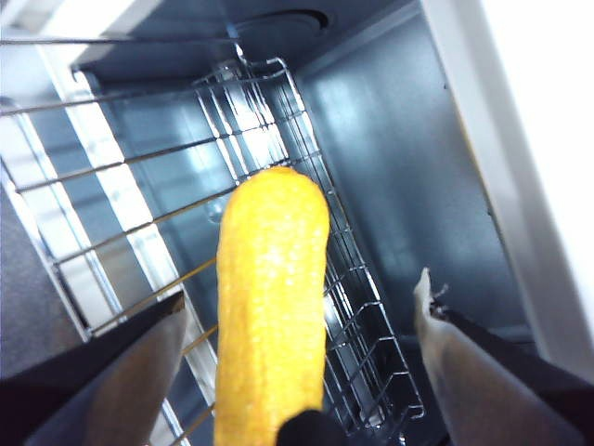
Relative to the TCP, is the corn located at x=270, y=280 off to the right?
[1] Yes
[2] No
2

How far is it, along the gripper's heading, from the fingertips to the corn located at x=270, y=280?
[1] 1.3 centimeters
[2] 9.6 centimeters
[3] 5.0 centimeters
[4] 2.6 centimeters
1

